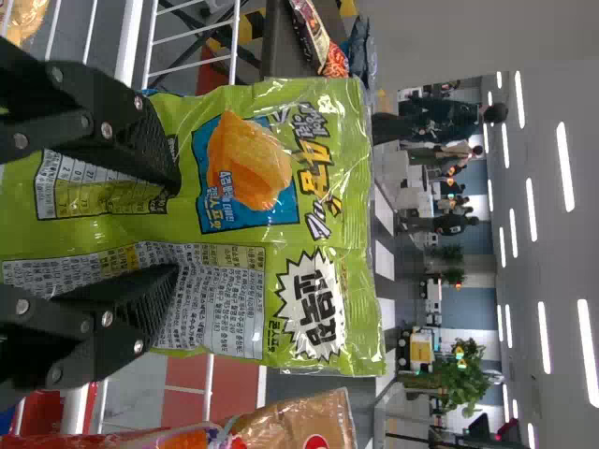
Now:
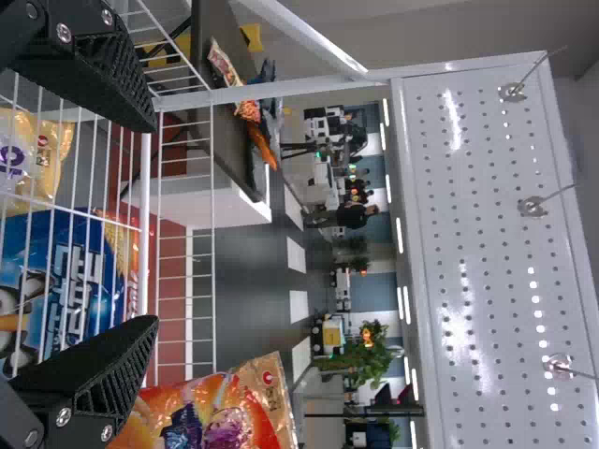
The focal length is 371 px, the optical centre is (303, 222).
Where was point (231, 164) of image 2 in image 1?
hidden
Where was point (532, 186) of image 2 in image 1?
out of view
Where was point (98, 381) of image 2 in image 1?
on the gripper
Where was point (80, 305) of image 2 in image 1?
out of view
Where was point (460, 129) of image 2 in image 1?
out of view
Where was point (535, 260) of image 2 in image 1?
out of view
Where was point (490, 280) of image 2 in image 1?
out of view
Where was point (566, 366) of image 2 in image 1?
out of view
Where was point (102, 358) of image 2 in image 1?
on the gripper
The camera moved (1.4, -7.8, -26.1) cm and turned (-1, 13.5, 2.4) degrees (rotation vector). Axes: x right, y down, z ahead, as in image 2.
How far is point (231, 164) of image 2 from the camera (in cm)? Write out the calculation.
Match in image 1: hidden, so can't triangulate
Estimated depth: about 138.1 cm
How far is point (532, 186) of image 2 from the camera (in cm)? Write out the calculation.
Match in image 1: out of view, so can't triangulate
Estimated depth: about 42.2 cm
